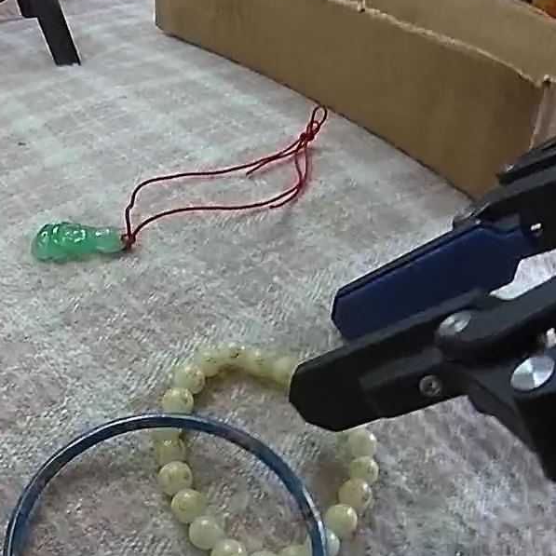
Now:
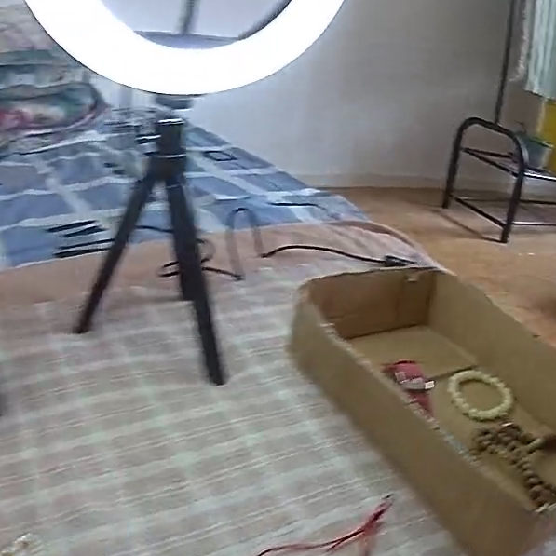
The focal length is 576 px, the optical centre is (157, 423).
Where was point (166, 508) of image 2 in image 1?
[3, 172]
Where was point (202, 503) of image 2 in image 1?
[54, 157]
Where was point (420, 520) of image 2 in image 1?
[368, 147]
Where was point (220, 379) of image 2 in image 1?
[74, 60]
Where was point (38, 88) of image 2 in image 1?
out of view
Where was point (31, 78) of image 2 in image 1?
out of view
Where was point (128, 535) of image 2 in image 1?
out of view
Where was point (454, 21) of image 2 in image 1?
out of view
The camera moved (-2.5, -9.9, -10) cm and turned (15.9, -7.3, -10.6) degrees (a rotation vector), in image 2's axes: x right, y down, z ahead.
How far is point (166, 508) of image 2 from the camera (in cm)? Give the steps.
Same point in image 1: (3, 172)
Lens distortion: too large to triangulate
Depth ≈ 34.1 cm
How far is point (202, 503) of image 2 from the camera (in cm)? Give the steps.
Same point in image 1: (54, 157)
Lens distortion: too large to triangulate
Depth ≈ 34.4 cm
